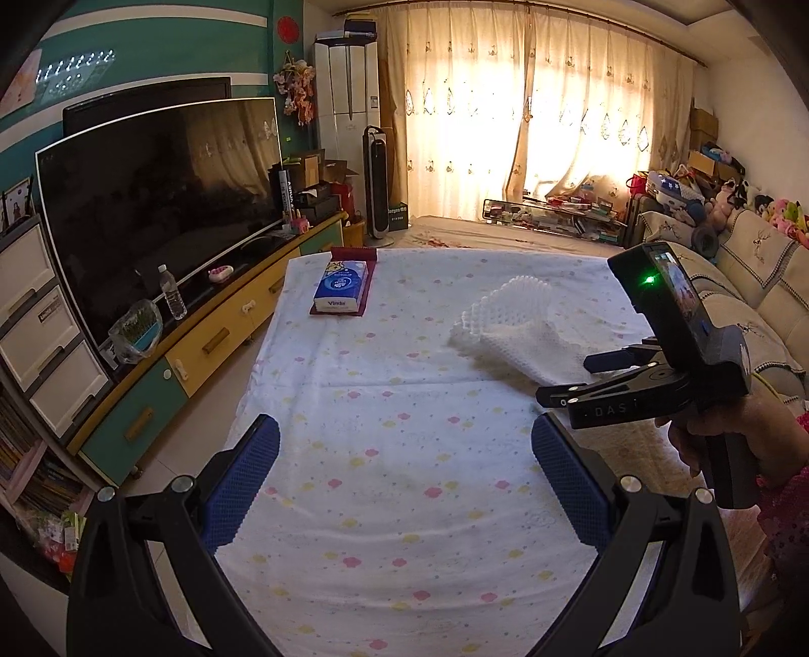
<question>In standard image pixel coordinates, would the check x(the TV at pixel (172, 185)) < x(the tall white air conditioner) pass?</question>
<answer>yes</answer>
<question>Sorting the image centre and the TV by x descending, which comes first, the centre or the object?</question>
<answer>the centre</answer>
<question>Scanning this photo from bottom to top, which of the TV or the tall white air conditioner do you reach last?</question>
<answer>the tall white air conditioner</answer>
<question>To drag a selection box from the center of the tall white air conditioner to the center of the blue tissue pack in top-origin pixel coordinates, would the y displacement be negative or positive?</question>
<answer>positive</answer>
